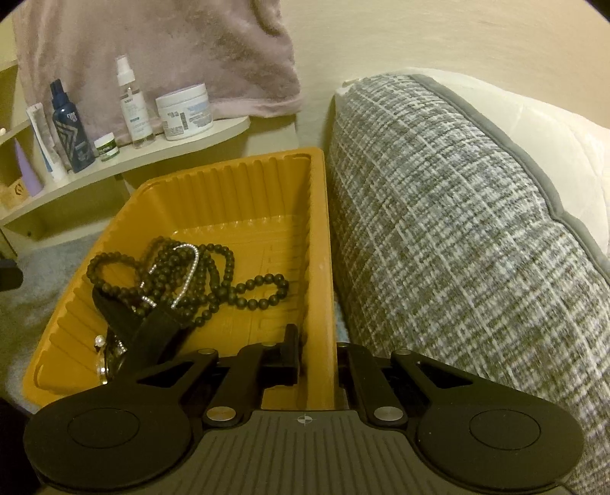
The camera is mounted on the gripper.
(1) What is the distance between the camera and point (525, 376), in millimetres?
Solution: It's 79 millimetres away.
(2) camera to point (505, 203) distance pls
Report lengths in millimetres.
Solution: It's 108 millimetres away.
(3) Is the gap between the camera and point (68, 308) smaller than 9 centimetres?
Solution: No.
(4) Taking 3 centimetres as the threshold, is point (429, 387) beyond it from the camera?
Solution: Yes.
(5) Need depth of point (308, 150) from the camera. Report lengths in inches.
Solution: The depth is 9.6 inches.
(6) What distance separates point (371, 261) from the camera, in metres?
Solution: It's roughly 0.164 metres from the lens.
